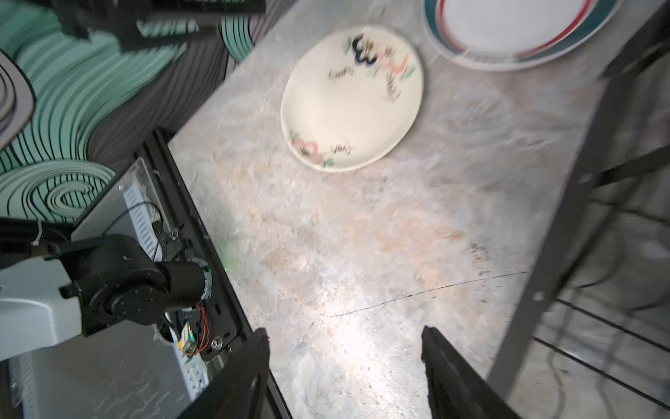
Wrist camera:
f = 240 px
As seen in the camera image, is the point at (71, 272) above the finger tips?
Yes.
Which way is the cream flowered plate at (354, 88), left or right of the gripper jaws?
Right.
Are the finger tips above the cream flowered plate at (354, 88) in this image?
No.
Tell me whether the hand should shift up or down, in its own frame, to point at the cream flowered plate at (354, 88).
Move up.
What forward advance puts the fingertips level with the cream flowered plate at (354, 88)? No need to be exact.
31 cm ahead.
